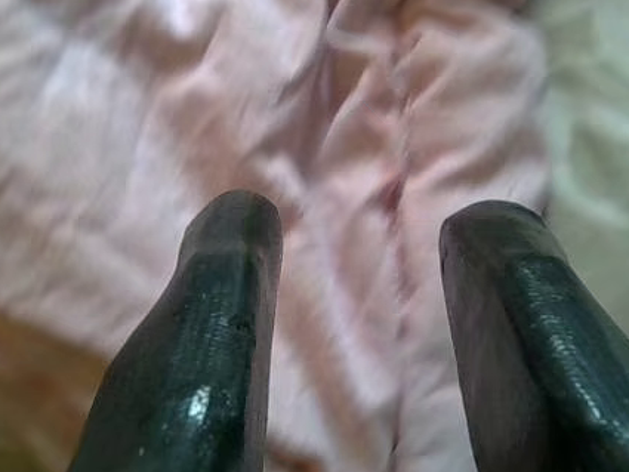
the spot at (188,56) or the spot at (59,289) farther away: The spot at (188,56).
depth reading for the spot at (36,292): 5.1 in.
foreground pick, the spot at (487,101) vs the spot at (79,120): The spot at (79,120).
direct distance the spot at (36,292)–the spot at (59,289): 0.2 in.
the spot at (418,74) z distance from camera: 7.0 in.
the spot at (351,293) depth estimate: 6.3 in.
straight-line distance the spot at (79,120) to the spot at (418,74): 3.8 in.
